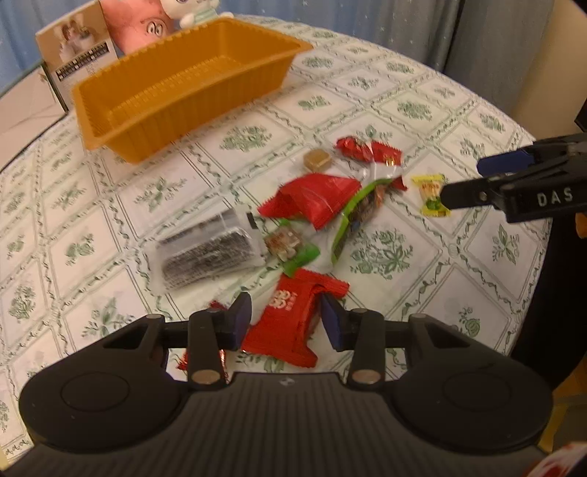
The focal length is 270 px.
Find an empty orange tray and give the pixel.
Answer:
(183,84)

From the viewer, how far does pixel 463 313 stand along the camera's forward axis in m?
0.167

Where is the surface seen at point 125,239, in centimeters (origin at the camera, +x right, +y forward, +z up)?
(-14.1, 21.0, -0.6)

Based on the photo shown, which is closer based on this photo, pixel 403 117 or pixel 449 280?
pixel 449 280

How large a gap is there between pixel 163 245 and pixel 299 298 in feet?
0.343

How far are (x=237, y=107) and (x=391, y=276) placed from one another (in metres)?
0.249

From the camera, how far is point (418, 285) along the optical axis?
0.598 feet

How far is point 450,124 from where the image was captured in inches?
11.16

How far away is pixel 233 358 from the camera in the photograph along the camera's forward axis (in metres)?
0.161

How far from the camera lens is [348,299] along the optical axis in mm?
180

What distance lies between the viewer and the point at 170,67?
0.337m

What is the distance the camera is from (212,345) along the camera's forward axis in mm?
74

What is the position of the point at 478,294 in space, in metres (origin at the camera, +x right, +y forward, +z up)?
(0.152, 0.173, -0.050)

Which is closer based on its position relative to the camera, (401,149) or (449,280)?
(449,280)

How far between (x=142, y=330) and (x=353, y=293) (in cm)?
13.9

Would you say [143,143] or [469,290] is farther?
[143,143]

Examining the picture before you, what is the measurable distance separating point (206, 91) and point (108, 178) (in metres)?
0.142

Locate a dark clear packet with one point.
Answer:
(209, 253)

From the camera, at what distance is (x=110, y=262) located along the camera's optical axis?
7.79 inches
